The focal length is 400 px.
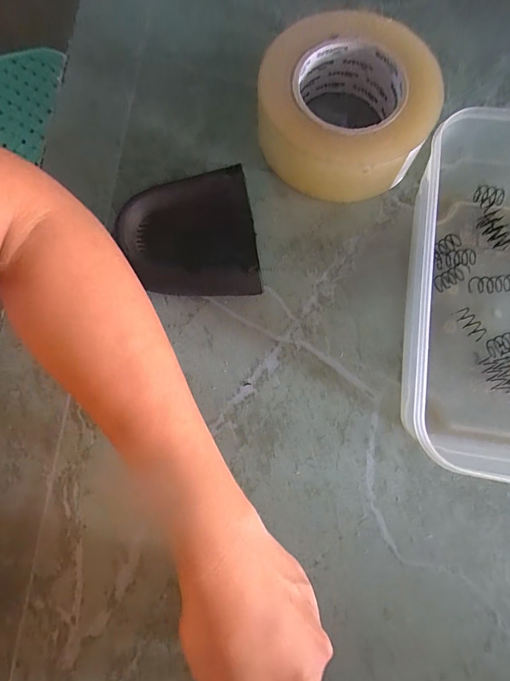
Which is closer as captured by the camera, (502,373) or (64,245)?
(64,245)

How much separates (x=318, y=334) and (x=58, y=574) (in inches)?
9.84

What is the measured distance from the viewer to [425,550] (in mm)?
279

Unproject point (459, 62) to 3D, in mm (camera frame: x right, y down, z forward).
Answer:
(191, -259, 369)

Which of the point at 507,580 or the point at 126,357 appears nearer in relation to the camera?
the point at 126,357

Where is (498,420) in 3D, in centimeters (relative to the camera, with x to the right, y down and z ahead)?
(17.8, 5.8, 29.1)

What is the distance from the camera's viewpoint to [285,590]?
204mm

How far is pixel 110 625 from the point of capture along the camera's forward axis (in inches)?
10.77

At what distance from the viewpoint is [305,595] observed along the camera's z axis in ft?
0.707

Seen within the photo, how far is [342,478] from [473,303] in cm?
16.6

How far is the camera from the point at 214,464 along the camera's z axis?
0.208 m

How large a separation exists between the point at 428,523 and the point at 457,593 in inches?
1.85

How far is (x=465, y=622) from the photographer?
269 millimetres

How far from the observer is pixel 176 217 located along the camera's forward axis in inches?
12.15

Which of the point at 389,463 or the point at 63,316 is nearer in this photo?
the point at 63,316

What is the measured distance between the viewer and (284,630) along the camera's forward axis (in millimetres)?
192

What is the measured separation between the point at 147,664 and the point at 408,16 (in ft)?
1.985

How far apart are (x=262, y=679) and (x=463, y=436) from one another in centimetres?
20.1

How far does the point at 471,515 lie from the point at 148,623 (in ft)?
0.770

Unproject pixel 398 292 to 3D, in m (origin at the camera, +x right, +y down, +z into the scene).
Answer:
(0.113, -0.038, 0.314)

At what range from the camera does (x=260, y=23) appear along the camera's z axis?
44.7 cm
